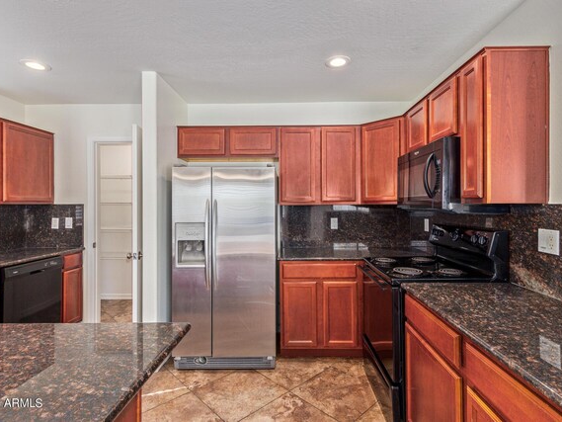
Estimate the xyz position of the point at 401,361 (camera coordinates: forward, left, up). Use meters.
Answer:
(1.72, -0.74, -0.92)

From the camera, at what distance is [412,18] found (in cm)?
168

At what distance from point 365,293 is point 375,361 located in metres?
0.50

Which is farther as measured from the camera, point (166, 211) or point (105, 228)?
point (105, 228)

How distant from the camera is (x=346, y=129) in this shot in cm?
276

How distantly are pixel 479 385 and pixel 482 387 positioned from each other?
2 centimetres

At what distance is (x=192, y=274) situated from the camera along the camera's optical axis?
2.43 m

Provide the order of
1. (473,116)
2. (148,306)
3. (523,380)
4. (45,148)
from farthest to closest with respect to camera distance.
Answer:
(45,148) > (148,306) > (473,116) > (523,380)

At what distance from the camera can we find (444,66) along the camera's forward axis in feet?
7.44

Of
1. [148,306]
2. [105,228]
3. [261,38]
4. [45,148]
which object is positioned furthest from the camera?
[105,228]

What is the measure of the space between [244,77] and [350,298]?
6.97 feet

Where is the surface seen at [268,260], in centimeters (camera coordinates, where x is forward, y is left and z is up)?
(243, 10, -42)

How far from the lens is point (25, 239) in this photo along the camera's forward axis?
10.5 ft

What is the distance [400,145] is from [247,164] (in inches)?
61.4

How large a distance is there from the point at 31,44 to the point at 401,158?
2.83 metres

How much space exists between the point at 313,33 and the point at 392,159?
4.23 feet

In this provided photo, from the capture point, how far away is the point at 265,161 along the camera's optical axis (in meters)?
3.01

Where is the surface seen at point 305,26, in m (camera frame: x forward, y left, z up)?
(1.76, -0.16, 1.14)

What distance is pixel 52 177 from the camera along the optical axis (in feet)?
10.5

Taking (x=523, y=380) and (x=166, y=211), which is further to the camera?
(x=166, y=211)

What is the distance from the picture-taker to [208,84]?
8.54ft

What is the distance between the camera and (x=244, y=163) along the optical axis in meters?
3.12

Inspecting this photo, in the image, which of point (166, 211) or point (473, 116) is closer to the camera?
point (473, 116)
